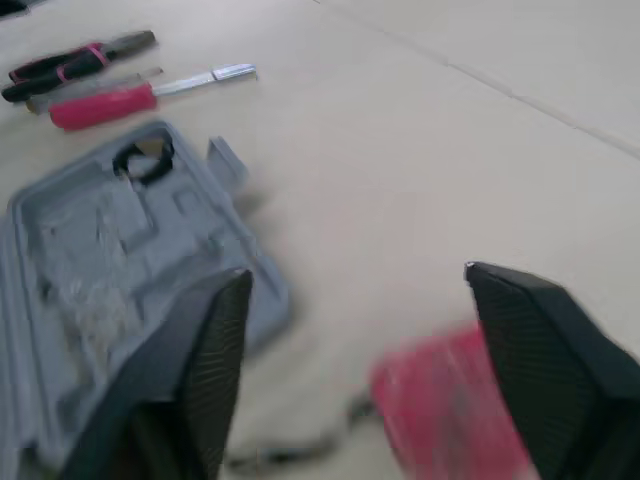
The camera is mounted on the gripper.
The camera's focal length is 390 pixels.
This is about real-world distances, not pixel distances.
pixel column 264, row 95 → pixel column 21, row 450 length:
29.7 centimetres
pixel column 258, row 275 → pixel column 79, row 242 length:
14.2 centimetres
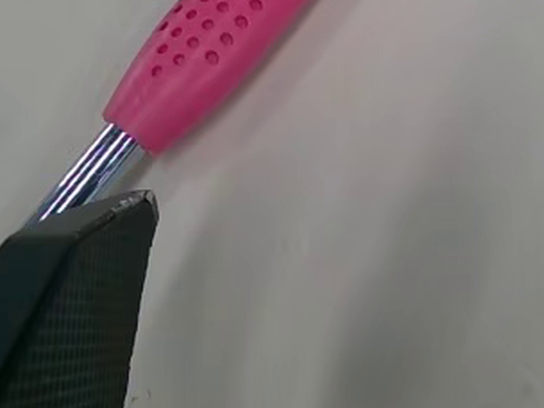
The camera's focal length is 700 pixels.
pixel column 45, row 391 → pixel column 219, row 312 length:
7.2 centimetres
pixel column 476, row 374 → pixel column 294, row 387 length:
3.3 centimetres
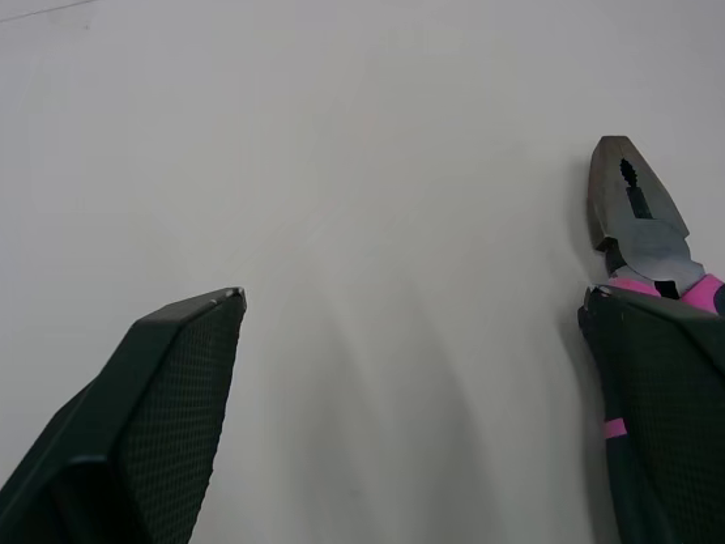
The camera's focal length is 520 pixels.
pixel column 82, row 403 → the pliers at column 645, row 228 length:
15.9 centimetres
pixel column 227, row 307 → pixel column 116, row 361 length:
3.0 centimetres
